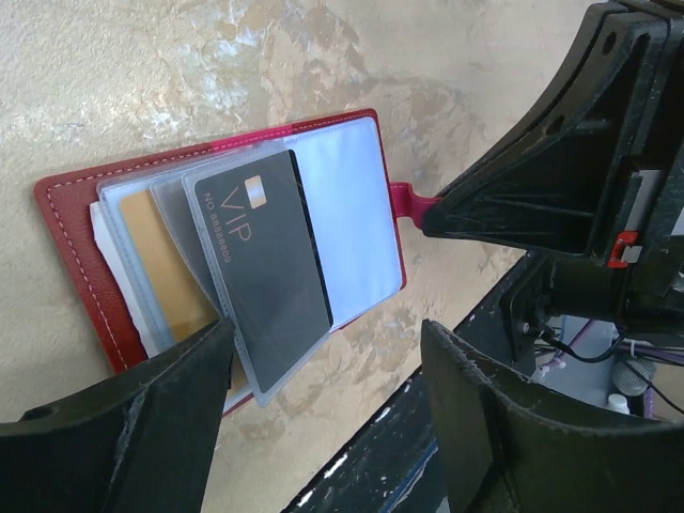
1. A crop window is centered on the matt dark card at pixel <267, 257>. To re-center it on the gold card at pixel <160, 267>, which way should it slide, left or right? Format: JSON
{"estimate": "left"}
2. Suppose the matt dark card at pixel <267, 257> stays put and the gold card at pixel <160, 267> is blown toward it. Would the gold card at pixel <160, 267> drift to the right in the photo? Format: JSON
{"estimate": "yes"}
